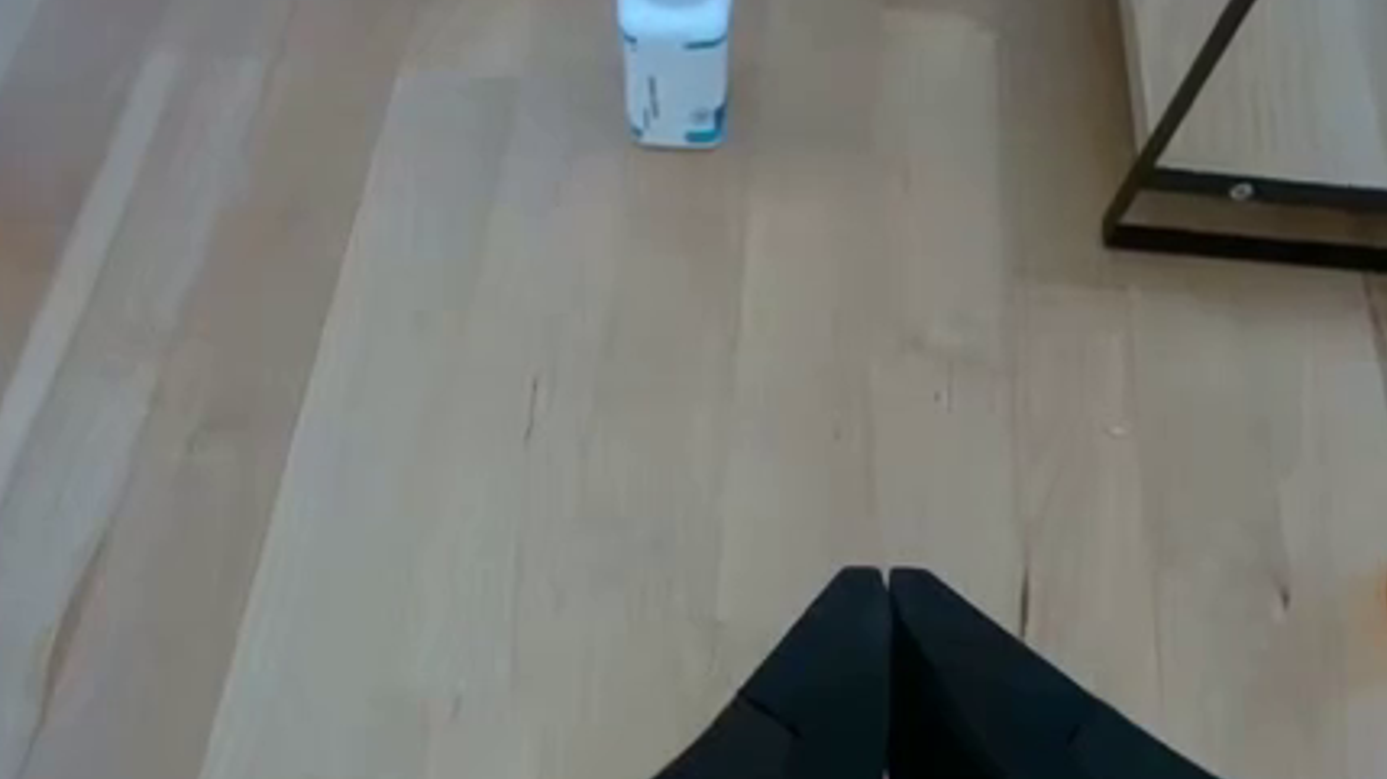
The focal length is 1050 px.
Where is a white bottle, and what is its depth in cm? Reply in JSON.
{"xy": [674, 14], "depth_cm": 34.2}
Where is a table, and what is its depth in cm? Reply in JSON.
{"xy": [554, 492], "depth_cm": 33.9}
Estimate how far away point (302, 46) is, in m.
0.40
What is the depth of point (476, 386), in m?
0.35
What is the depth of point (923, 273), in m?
0.39
